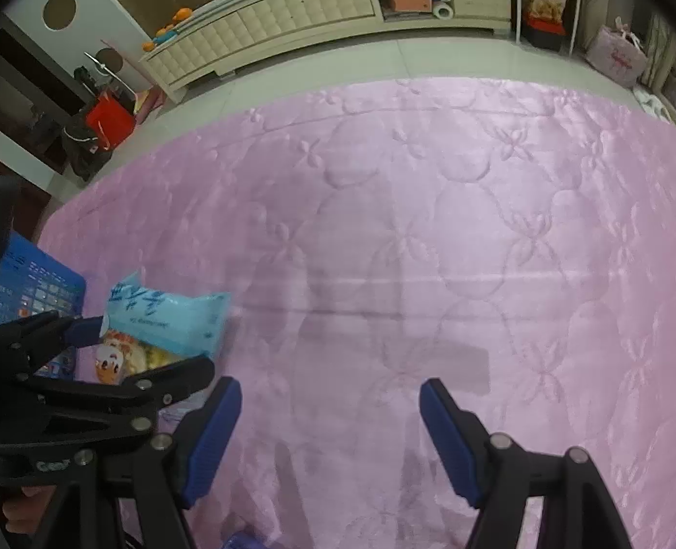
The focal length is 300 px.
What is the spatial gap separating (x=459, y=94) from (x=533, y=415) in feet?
0.800

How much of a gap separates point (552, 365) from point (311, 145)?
0.740 ft

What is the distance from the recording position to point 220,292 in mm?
197

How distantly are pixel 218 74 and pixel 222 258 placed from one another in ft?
4.790

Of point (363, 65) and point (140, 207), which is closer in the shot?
point (140, 207)

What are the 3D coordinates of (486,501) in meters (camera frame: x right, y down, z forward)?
(0.037, 0.053, 0.049)

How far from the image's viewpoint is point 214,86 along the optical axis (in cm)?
118.9

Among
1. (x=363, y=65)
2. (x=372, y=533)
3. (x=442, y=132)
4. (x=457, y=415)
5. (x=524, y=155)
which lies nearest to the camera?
(x=457, y=415)

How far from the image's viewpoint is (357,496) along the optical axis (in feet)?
0.422

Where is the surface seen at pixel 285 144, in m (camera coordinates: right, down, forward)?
(-0.043, -0.110, 0.231)

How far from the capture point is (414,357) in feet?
0.490

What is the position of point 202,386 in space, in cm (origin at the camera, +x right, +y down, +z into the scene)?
(-7.2, 5.8, 13.7)

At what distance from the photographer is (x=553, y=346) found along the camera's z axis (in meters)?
0.129

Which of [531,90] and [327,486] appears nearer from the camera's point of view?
[327,486]

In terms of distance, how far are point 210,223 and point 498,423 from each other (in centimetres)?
24.3

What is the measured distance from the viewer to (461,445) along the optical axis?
7.1 centimetres

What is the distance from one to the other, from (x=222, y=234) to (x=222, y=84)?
140.9cm

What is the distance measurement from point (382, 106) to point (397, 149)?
0.055 metres

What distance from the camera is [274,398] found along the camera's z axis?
16.1 cm

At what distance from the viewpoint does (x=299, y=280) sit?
0.183m

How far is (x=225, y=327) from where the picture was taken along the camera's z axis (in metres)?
0.186

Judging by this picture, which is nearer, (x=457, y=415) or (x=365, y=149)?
(x=457, y=415)

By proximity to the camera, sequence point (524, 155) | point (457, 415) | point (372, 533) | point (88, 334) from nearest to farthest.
point (457, 415) < point (372, 533) < point (88, 334) < point (524, 155)
